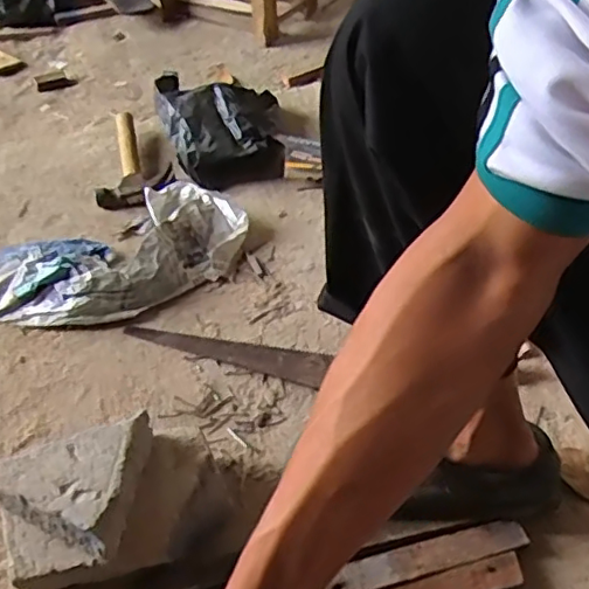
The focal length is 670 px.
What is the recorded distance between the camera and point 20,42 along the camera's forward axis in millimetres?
1460

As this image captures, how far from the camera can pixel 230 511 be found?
0.67 metres

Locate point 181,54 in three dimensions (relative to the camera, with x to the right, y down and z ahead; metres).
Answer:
(-0.244, -0.521, 1.455)

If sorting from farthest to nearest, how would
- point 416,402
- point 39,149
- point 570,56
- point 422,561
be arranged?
point 39,149 > point 422,561 > point 416,402 > point 570,56

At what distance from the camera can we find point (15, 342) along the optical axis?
2.887 ft

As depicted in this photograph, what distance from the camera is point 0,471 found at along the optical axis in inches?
23.38

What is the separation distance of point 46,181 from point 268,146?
36.1 cm

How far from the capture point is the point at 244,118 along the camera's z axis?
42.64 inches

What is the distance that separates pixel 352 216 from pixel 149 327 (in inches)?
18.55

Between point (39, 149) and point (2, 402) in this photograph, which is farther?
point (39, 149)

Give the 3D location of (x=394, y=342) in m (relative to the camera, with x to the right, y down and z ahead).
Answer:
(0.052, 0.025, 0.344)

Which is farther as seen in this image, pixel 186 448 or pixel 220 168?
pixel 220 168

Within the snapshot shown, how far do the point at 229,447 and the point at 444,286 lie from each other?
48.2 cm

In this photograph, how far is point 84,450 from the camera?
60.6 cm

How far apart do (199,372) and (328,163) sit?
0.43 metres

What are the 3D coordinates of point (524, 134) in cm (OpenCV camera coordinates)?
(10.0, -6.9, 28.4)

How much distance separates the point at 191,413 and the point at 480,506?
343 mm

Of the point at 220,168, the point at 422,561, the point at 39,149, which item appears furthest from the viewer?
the point at 39,149

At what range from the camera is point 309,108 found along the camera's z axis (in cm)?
123.8

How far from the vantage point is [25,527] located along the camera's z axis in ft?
2.07

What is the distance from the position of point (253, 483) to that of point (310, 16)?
1276 millimetres

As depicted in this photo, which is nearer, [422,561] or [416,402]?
[416,402]

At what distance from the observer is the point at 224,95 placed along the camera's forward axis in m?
1.09
